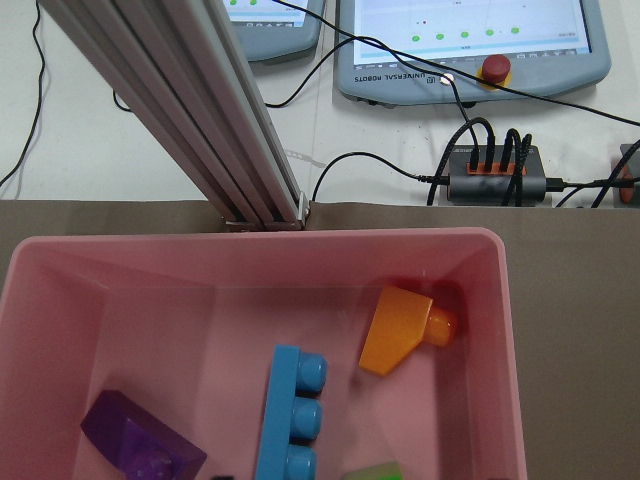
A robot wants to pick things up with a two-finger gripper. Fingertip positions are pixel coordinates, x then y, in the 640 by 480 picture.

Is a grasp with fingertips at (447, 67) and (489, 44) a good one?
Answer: No

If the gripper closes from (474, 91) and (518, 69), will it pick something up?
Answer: Yes

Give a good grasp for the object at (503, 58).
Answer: [[479, 100], [514, 53]]

